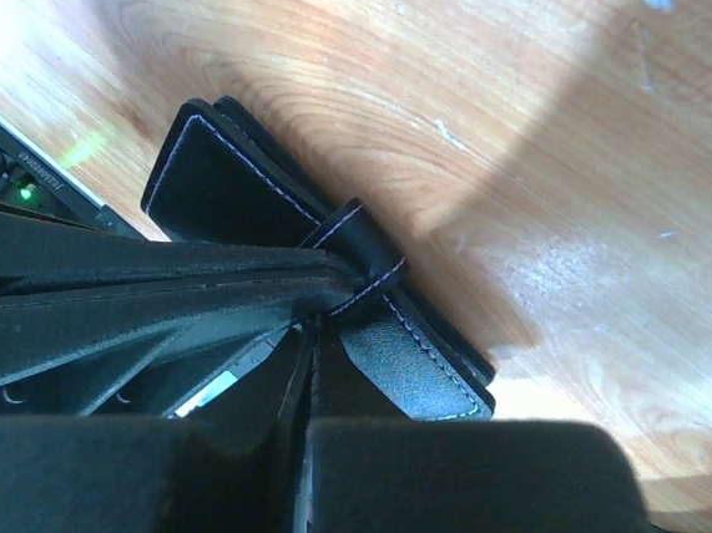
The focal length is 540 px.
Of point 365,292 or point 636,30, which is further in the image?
point 365,292

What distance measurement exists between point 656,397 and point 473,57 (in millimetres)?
80

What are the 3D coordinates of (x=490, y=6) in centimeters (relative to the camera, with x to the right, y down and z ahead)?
(1.8, -3.6, 7.3)

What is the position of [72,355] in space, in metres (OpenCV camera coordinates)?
(-0.055, 0.017, 0.102)

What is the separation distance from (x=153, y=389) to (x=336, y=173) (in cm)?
7.7

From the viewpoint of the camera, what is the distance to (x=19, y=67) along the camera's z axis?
21.5 centimetres

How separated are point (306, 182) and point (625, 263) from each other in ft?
0.237

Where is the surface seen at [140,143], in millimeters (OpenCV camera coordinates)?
(-79, -45, 193)

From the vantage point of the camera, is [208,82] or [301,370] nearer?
[301,370]

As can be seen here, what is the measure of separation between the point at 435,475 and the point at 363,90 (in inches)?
3.25

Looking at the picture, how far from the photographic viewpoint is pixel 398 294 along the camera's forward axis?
130 millimetres

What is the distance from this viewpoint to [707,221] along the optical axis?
77mm

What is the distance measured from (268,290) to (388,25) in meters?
0.059

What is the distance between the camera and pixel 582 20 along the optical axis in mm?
67

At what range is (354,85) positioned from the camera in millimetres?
101

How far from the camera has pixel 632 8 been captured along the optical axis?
0.063 m

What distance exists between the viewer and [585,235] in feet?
0.305

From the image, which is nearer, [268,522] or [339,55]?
[268,522]

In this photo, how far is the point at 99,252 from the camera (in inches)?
4.28

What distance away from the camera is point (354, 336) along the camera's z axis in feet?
0.455

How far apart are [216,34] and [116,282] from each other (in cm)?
5.8

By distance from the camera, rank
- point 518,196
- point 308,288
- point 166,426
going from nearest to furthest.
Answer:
point 166,426
point 518,196
point 308,288

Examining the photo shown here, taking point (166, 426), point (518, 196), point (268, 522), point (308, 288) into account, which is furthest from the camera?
point (308, 288)
